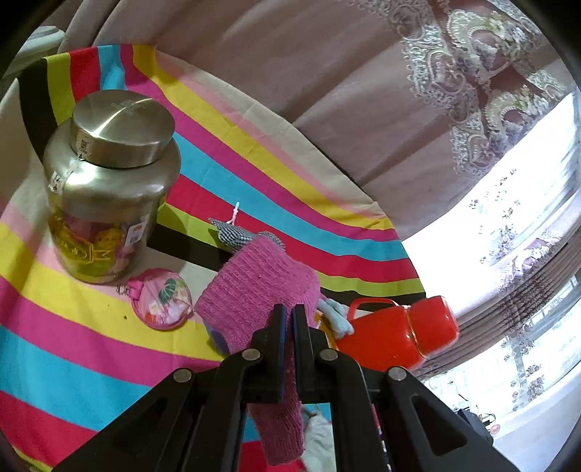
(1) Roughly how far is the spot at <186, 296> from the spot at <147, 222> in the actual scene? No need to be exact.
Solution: distance from the spot at <186, 296> to the spot at <147, 222> is roughly 10 centimetres
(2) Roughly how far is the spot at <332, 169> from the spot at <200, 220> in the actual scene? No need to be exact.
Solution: distance from the spot at <332, 169> to the spot at <200, 220> is roughly 36 centimetres
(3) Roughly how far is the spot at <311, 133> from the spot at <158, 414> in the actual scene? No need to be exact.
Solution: distance from the spot at <311, 133> to the spot at <158, 414> is roughly 54 centimetres
